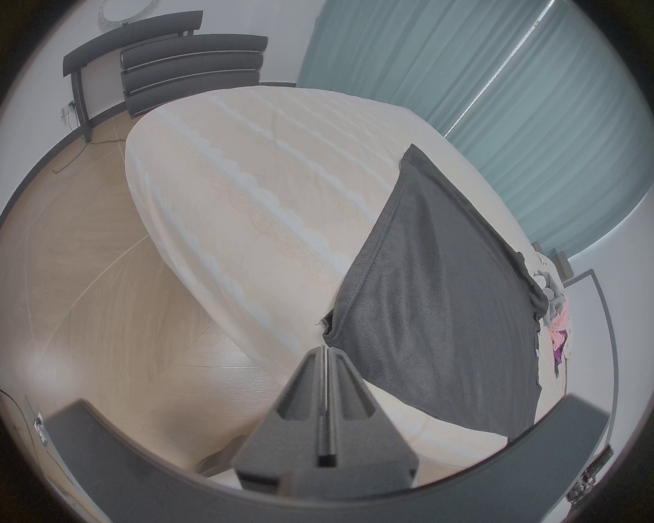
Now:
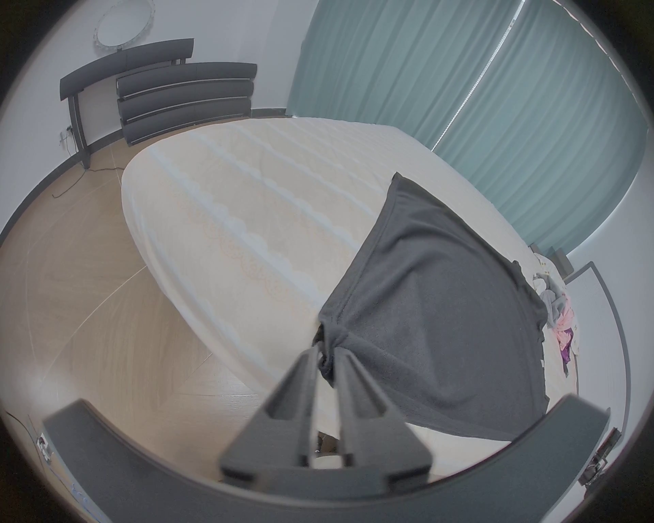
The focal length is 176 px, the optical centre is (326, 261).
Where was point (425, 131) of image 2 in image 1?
[438, 117]
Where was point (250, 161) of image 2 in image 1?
[262, 122]
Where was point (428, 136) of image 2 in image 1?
[441, 122]
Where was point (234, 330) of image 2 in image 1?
[239, 287]
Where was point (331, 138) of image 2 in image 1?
[344, 110]
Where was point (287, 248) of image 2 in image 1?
[299, 205]
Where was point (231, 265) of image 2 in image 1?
[240, 218]
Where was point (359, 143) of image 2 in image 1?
[372, 118]
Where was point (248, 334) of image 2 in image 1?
[254, 291]
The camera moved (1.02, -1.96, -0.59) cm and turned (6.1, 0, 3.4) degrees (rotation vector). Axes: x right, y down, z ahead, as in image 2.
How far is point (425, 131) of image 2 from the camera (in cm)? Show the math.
Match in image 1: (438, 117)
Lens distortion: too large to triangulate
Depth by eye ≈ 114.3 cm
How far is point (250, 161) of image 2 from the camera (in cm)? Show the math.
Match in image 1: (262, 122)
Lens distortion: too large to triangulate
Depth by eye ≈ 22.5 cm
